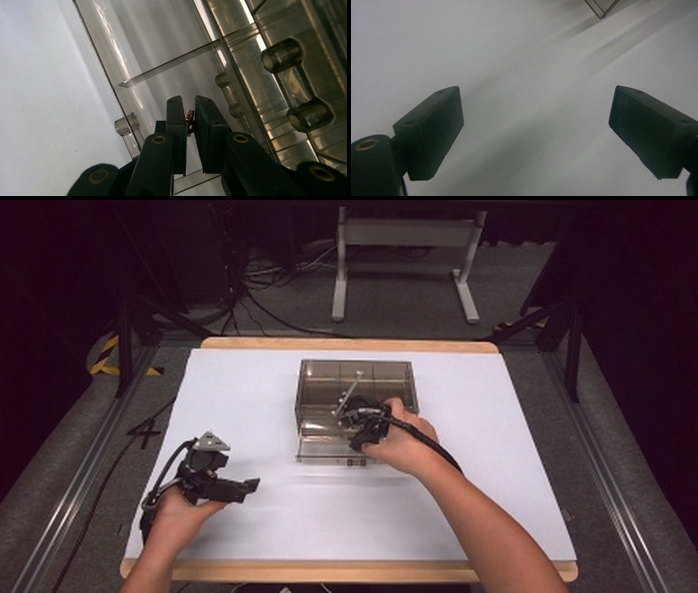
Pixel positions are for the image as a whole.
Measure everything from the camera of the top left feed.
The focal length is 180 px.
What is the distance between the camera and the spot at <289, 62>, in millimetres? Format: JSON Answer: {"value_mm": 65}
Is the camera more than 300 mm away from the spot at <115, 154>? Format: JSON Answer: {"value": false}
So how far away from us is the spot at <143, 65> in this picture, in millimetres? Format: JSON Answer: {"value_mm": 154}
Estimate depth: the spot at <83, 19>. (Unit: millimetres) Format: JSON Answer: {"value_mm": 154}
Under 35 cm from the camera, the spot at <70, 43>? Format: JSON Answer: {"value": true}
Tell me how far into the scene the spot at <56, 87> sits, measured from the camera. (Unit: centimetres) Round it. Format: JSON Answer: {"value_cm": 15}
